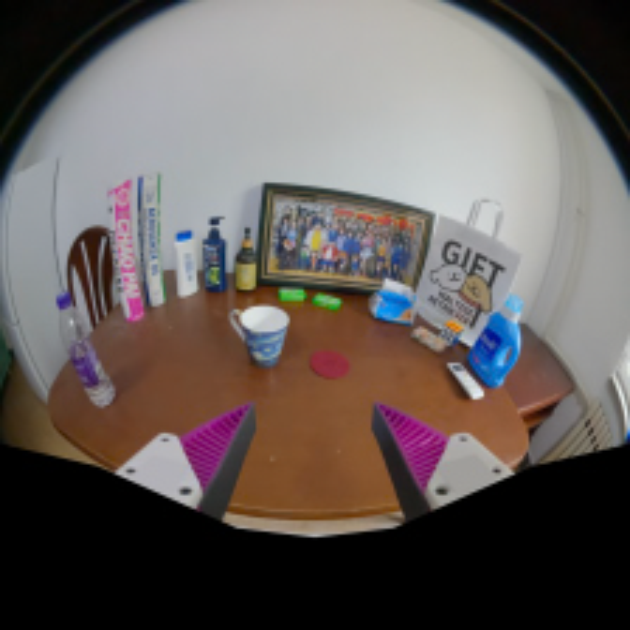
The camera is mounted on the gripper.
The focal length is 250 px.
What distance is the small pink coaster at <330, 361> from the camera at?
Answer: 54.7 centimetres
Is the gift bag at <468, 282> out past 40 centimetres from the camera? Answer yes or no.
Answer: yes
By how much does the camera's distance to point <220, 347> exceed its distance to the round wooden table at <310, 423>?
Answer: 13.0 centimetres
Could you check which is nearer to the camera, point <139, 409> or the blue bottle at <499, 347>?
Answer: point <139, 409>
Is point <142, 223> located more distant from the camera compared to point <462, 302>? Answer yes or no.
Answer: no
Checking: how far is the gift bag at <468, 282> from the round wooden table at <310, 423>?
Answer: 58.7 centimetres
Of point <364, 119> and the white mug at <262, 333>, which is a longer way from the camera?
Answer: point <364, 119>
From this vantage point, how far off is point <521, 324>?
Answer: 96.8 centimetres
